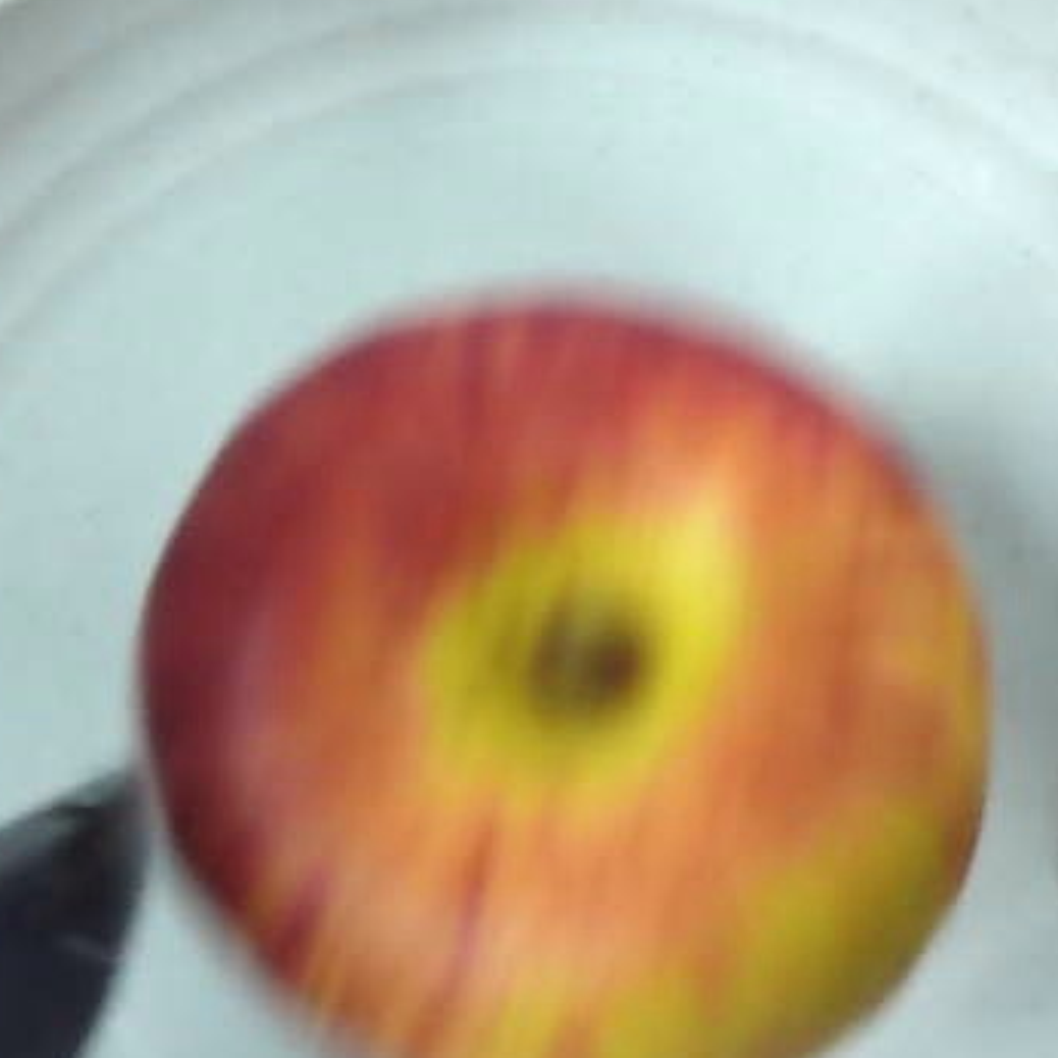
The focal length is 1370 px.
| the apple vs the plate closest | apple |
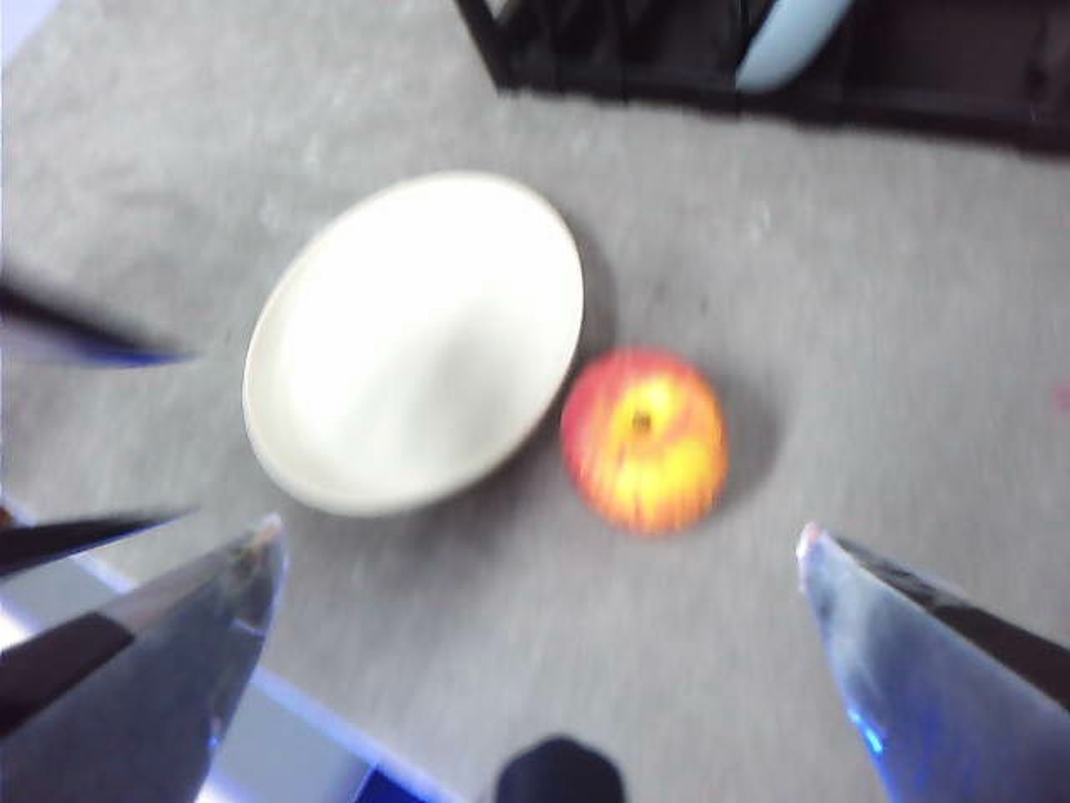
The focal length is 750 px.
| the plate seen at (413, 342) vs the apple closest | apple |
